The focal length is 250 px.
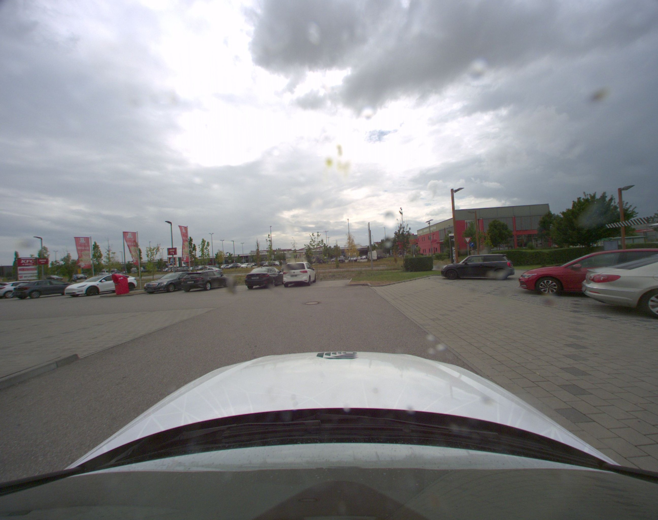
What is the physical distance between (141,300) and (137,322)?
8.22 meters

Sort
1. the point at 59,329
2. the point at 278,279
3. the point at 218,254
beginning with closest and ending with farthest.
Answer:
1. the point at 59,329
2. the point at 278,279
3. the point at 218,254

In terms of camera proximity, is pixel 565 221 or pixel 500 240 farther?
pixel 500 240

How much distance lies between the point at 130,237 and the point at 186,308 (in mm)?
27622

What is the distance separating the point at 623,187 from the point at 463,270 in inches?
628

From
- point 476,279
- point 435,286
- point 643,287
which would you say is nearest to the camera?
point 643,287

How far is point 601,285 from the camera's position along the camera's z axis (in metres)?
5.74

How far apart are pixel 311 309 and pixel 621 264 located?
767cm

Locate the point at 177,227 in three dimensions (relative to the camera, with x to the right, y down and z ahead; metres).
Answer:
(-16.84, -3.27, 26.59)

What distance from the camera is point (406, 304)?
7972 mm

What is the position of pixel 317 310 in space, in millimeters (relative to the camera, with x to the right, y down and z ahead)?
(-505, 1577, 7586)

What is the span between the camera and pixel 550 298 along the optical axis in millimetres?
7735

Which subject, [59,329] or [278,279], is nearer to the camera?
[59,329]

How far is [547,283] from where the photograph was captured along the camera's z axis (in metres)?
8.32

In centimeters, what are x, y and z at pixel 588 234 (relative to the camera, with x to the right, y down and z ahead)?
(2350, -218, 2272)

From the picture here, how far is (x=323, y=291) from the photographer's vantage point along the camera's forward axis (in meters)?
12.5

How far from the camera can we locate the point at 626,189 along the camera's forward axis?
18723 millimetres

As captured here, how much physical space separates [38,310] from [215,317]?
37.6 feet

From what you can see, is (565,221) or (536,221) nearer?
(565,221)

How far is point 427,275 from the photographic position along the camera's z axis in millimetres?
17368

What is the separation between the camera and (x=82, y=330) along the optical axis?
629 centimetres

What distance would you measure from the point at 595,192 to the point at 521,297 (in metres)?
25.9

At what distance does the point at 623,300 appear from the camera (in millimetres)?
5451
